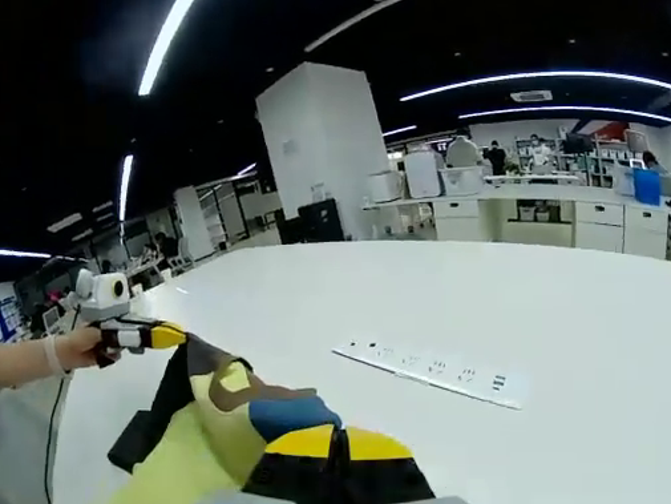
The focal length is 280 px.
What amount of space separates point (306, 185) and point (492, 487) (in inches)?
117.59

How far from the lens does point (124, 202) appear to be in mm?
4676

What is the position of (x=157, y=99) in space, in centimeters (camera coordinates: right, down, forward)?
(-194.6, -181.5, 234.6)

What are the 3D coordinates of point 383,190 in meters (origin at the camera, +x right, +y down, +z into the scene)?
(0.431, -0.564, 2.498)

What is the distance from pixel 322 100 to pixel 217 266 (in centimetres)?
214.1

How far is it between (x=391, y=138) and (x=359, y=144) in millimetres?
3190

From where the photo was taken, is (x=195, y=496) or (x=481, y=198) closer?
(x=195, y=496)

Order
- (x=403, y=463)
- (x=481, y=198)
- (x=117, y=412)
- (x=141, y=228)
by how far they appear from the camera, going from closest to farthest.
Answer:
1. (x=403, y=463)
2. (x=117, y=412)
3. (x=481, y=198)
4. (x=141, y=228)

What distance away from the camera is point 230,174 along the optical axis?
19.025 feet

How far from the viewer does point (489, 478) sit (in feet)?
0.487

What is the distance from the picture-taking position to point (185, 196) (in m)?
5.386

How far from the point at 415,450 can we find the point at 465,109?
254.97 inches

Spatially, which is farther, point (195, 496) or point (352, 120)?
point (352, 120)

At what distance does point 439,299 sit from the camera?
0.497m

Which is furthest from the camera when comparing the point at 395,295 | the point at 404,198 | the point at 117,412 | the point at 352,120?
the point at 352,120

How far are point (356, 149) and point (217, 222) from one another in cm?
396.1

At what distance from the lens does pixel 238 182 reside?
17.879ft

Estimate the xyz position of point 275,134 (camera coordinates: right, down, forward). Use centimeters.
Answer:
(-69.5, -141.2, 309.4)

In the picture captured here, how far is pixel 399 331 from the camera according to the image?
42.5 cm

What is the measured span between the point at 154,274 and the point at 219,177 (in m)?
2.559

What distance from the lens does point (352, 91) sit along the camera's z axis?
9.796 feet

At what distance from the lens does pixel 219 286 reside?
3.287 feet

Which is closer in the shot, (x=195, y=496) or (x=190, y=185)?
(x=195, y=496)
